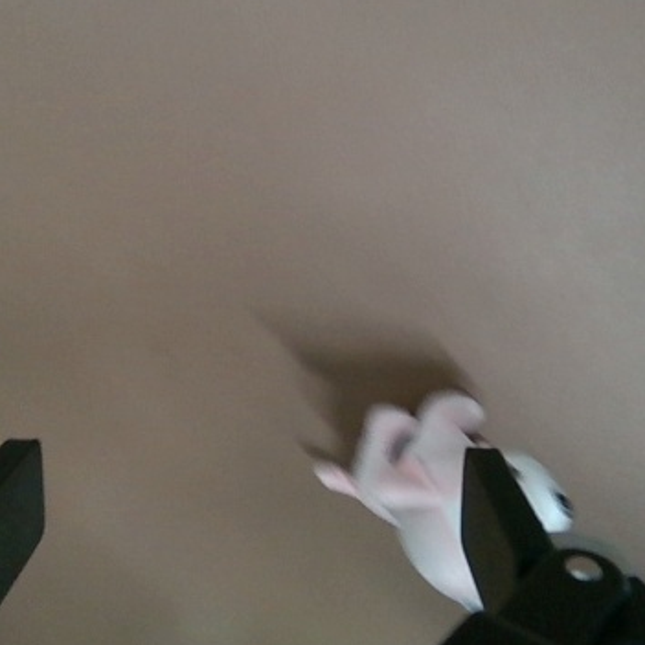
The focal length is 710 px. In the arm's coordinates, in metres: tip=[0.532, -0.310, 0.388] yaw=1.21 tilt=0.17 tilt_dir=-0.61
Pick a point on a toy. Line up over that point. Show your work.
Toy: pixel (408, 462)
Going straight down, the gripper lands at: (304, 179)
Gap right in the image ~ 0.076 m
Gap up in the image ~ -0.208 m
Image right, in the arm's axes = (cos(yaw), sin(yaw)) = (cos(1.21), sin(1.21)) = (0.353, 0.936)
Image up, in the arm's axes = (-sin(yaw), cos(yaw)) = (-0.936, 0.353)
Move = gap right * image right + gap up * image up = 0.076 * (0.353, 0.936) + (-0.208) * (-0.936, 0.353) = (0.222, -0.002) m
New position = tip + move = (0.532, -0.310) + (0.222, -0.002) = (0.754, -0.312) m
Length of the move = sqrt(0.222**2 + (-0.002)**2) = 0.222 m
Lined up to begin with (within 0.02 m)? 0.222 >= 0.02, so no
